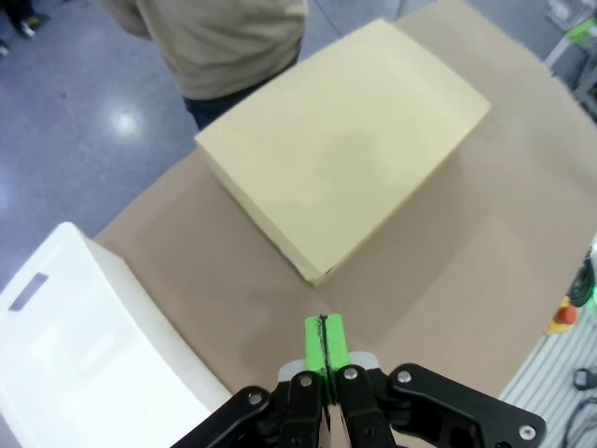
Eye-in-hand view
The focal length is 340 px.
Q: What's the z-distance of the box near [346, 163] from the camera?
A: Around 36.8 cm.
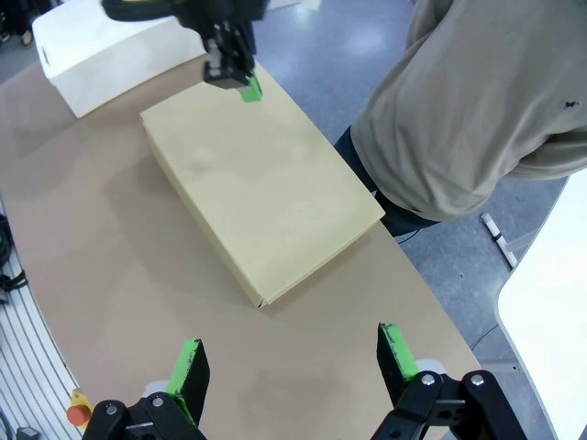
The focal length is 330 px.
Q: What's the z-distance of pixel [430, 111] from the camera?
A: Around 55.2 cm.
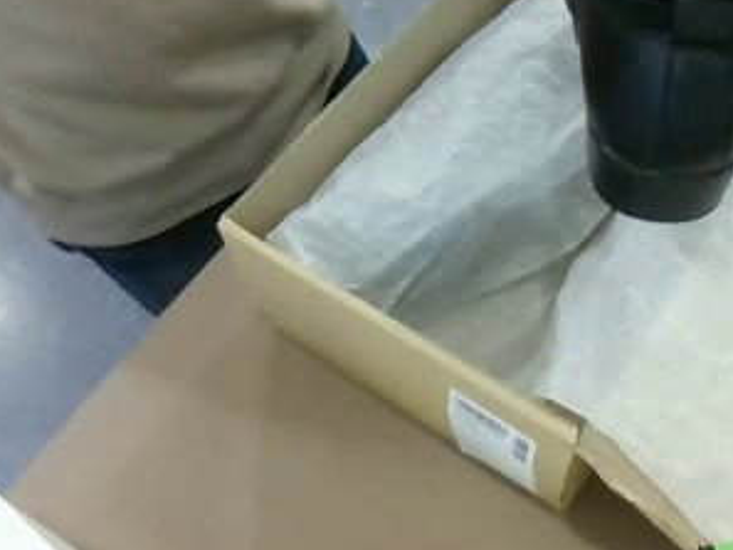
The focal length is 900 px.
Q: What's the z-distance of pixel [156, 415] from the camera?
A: Around 53.9 cm.
